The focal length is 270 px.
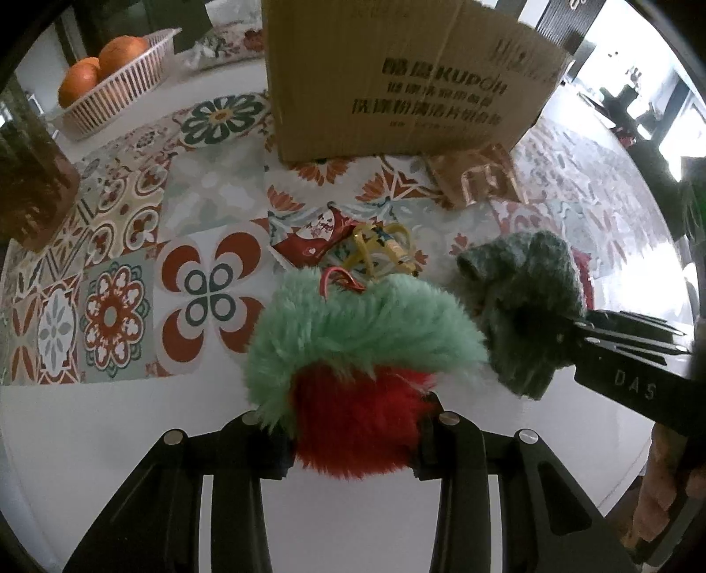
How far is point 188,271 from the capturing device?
6.46 inches

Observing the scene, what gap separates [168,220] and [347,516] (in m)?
0.25

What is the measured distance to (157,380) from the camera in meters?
0.14

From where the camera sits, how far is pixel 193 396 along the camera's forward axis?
0.466 ft

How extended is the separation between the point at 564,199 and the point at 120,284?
457mm

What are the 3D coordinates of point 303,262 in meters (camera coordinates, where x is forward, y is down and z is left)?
(0.157, -0.022, 0.027)

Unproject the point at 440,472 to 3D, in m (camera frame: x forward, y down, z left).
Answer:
(0.064, 0.050, -0.026)

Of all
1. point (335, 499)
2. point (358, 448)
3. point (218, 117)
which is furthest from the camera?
point (218, 117)

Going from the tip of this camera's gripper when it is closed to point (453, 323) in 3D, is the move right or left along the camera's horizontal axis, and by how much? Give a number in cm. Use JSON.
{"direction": "right", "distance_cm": 3.1}

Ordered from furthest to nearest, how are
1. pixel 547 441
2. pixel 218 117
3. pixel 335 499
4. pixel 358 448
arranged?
pixel 218 117 → pixel 547 441 → pixel 335 499 → pixel 358 448

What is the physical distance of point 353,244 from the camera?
171mm

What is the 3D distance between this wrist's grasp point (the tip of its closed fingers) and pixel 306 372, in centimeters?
6.0

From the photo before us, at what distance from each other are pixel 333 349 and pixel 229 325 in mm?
112

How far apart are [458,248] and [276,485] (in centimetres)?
20.6

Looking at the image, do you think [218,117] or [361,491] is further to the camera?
[218,117]

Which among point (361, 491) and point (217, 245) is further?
point (217, 245)

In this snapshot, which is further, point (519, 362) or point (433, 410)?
point (519, 362)

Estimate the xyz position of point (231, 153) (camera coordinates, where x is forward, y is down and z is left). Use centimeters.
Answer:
(19.7, -12.8, 10.3)

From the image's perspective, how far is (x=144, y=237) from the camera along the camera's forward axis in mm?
167

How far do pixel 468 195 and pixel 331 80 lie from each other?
0.429ft

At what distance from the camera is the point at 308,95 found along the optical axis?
0.431 ft

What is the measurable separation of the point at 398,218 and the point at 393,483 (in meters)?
0.18

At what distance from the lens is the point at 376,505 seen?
0.14 meters

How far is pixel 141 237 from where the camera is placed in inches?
6.57

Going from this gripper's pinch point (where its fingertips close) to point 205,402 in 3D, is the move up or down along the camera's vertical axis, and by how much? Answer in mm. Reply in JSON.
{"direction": "down", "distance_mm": 29}

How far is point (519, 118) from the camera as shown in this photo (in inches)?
6.51

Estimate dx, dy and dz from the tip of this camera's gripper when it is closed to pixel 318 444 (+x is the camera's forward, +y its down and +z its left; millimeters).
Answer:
(-59, 8, 9)
